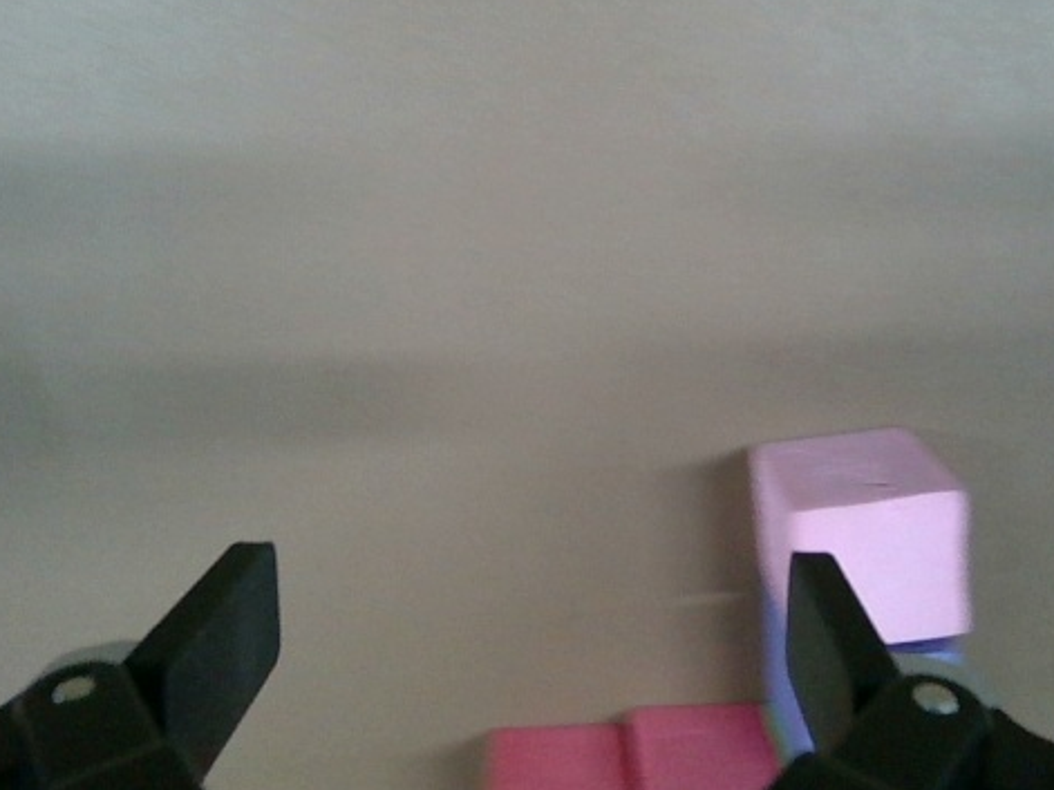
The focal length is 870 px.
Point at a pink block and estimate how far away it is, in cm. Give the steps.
Location: (688, 748)
Endpoints: (629, 749), (773, 749)
Size in pixels = 773 − 629 = 144 px
True size ≈ 6.0 cm
Depth = focal length × true size ÷ size in pixels = 870 × 6.0 ÷ 144 = 36.2 cm
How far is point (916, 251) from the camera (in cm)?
34.9
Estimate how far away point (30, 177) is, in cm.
32.7
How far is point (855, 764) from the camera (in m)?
0.088
